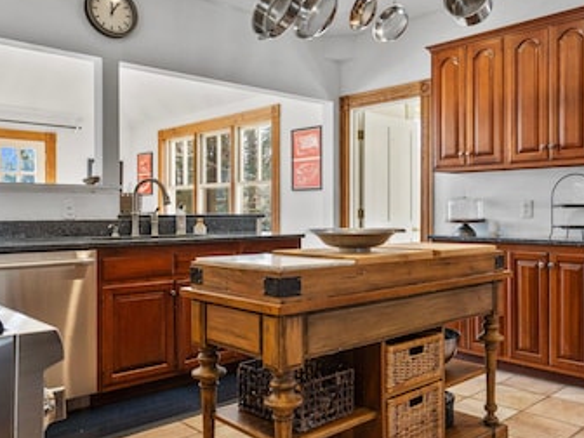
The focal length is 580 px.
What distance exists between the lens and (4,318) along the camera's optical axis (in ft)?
3.02

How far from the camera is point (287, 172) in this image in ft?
19.6

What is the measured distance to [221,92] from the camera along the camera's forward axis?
699 centimetres

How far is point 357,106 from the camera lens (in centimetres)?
516

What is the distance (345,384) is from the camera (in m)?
2.11

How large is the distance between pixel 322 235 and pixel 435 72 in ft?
7.84

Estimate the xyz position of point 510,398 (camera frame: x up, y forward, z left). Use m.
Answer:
(-1.02, 3.22, -1.24)

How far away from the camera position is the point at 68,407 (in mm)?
3236

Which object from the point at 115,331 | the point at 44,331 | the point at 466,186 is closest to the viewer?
the point at 44,331

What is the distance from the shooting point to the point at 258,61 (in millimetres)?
4685

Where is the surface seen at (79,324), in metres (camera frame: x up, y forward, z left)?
(-0.55, 3.21, 1.10)

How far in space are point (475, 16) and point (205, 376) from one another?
1863 mm

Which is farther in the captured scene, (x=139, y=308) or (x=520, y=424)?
(x=139, y=308)

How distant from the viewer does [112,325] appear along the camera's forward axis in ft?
10.9

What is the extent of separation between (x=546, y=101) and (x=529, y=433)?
1.98 meters

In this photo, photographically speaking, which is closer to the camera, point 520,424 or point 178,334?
point 520,424

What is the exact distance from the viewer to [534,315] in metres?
3.53

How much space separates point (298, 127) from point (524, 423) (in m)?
3.76

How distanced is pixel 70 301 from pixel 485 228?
2750 millimetres

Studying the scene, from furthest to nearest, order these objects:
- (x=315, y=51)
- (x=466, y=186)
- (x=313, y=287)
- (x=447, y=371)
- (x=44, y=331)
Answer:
(x=315, y=51)
(x=466, y=186)
(x=447, y=371)
(x=313, y=287)
(x=44, y=331)

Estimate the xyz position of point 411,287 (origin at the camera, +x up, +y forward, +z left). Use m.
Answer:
(-0.25, 2.11, -0.44)

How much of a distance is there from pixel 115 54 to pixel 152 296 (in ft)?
5.30
